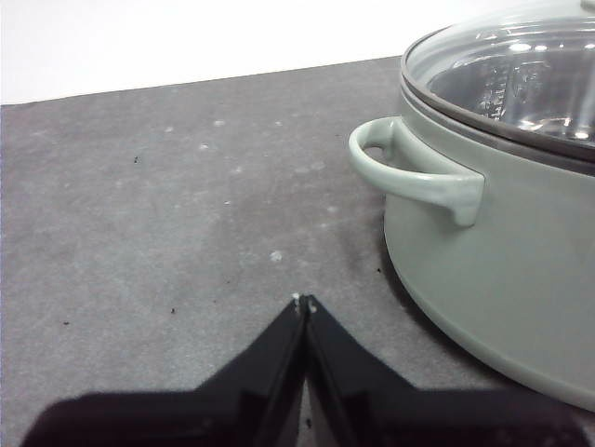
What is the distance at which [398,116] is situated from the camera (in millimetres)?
219

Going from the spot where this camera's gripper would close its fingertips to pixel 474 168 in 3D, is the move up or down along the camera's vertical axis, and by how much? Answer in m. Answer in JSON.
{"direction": "up", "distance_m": 0.050}

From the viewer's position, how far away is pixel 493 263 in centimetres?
18.7

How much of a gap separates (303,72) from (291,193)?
1.202 ft

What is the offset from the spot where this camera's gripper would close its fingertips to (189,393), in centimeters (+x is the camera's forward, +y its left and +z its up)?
(-7.6, 1.5, 0.4)

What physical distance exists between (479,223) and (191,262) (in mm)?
219

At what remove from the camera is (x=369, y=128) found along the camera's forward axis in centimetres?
22.5

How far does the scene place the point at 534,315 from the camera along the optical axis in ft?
0.600

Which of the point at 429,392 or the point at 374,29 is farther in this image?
the point at 374,29

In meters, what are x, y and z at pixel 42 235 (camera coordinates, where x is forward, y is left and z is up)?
(0.373, 0.231, -0.010)

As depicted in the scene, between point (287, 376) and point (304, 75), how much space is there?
64.4 centimetres

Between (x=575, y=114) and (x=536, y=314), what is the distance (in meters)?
0.214

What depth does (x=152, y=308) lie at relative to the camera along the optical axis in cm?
28.9

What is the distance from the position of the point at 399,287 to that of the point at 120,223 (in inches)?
9.88

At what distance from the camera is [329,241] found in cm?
33.4

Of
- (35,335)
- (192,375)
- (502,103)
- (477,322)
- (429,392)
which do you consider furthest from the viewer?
(502,103)

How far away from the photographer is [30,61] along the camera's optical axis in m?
0.657

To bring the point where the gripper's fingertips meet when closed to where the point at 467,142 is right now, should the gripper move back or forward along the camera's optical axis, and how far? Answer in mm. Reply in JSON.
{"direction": "forward", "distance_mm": 39}

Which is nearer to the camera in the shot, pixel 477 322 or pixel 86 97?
pixel 477 322

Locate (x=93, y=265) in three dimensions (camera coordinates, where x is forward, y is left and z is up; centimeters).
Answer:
(33.3, 16.5, -3.3)

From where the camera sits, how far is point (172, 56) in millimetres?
694

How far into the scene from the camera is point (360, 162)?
19.7 cm

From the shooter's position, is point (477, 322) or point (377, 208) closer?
point (477, 322)

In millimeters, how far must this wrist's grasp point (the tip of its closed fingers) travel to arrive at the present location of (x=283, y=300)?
157

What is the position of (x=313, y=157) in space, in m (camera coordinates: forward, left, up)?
(0.453, -0.010, 0.071)

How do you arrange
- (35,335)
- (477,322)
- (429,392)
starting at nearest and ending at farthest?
(429,392)
(477,322)
(35,335)

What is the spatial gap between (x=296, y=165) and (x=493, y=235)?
0.284 m
